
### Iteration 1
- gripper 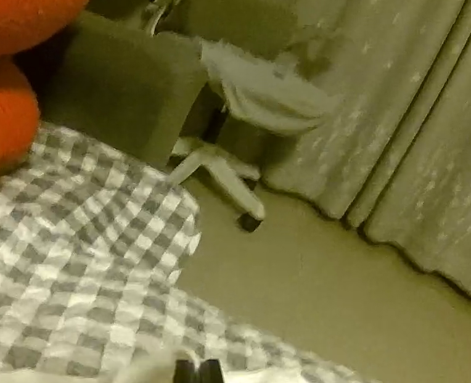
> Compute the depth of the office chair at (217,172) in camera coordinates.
148.6 cm
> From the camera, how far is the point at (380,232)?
182.4 cm
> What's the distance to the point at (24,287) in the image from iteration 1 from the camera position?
28.8 cm
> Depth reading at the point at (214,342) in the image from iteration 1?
32.2 cm

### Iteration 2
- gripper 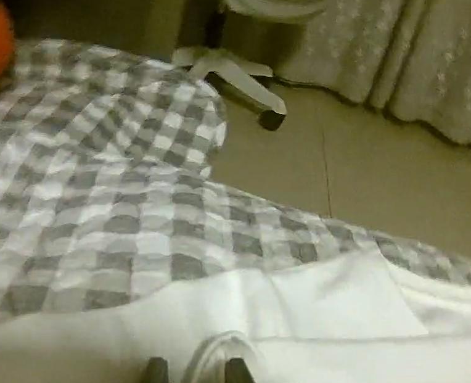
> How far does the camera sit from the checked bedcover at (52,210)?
24.2 cm
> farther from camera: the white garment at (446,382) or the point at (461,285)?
The point at (461,285)
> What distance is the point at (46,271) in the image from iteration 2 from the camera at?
18.7 cm
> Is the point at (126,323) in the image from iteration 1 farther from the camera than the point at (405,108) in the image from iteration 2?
No
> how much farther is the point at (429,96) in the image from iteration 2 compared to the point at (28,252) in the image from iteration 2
147.9 cm
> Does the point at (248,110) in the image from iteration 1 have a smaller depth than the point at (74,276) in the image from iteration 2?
No
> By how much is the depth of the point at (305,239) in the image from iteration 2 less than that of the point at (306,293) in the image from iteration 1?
101.9 cm
